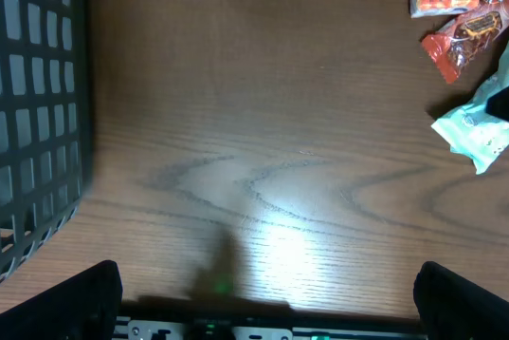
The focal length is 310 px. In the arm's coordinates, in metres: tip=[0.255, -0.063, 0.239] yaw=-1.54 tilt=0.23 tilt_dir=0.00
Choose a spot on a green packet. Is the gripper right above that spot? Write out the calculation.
Green packet: pixel (478, 134)
Going straight down, the gripper lands at: (264, 148)
Offset right in the image ≈ 0.211 m
Offset up in the image ≈ 0.021 m
Image right, in the arm's axes = (cos(yaw), sin(yaw)) = (cos(-1.54), sin(-1.54)) = (0.031, -1.000)
Image up, in the arm's axes = (-sin(yaw), cos(yaw)) = (1.000, 0.031)
Move = offset right × image right + offset up × image up = 0.211 × (0.031, -1.000) + 0.021 × (1.000, 0.031) = (0.028, -0.210) m
Target = tip + move = (0.255, -0.063) + (0.028, -0.210) = (0.283, -0.273) m
Length of the move = √(0.028² + (-0.210)²) = 0.212 m
Lined up (within 0.02 m)? 0.212 ≥ 0.02, so no
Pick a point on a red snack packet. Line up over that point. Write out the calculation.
Red snack packet: pixel (452, 46)
Going straight down, the gripper lands at: (264, 148)
Offset right in the image ≈ 0.182 m
Offset up in the image ≈ 0.104 m
Image right, in the arm's axes = (cos(yaw), sin(yaw)) = (cos(-1.54), sin(-1.54)) = (0.031, -1.000)
Image up, in the arm's axes = (-sin(yaw), cos(yaw)) = (1.000, 0.031)
Move = offset right × image right + offset up × image up = 0.182 × (0.031, -1.000) + 0.104 × (1.000, 0.031) = (0.110, -0.179) m
Target = tip + move = (0.255, -0.063) + (0.110, -0.179) = (0.365, -0.242) m
Length of the move = √(0.110² + (-0.179)²) = 0.210 m
Lined up before moving (within 0.02 m)? 0.210 ≥ 0.02, so no
